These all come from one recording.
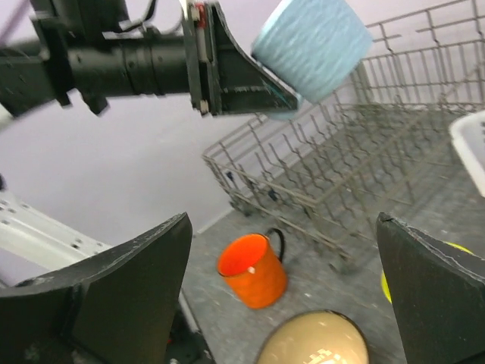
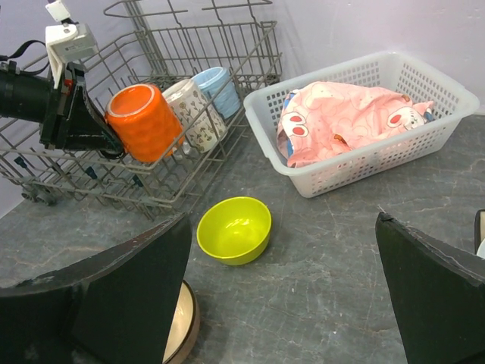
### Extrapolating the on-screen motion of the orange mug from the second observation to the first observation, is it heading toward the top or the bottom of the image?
the bottom

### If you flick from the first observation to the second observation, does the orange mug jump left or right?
left

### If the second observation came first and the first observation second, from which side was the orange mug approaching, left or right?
left

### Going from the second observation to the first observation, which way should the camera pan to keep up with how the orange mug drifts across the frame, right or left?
right

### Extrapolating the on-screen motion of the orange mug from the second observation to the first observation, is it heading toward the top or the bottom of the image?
the bottom

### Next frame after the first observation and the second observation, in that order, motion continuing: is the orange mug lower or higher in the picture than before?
higher

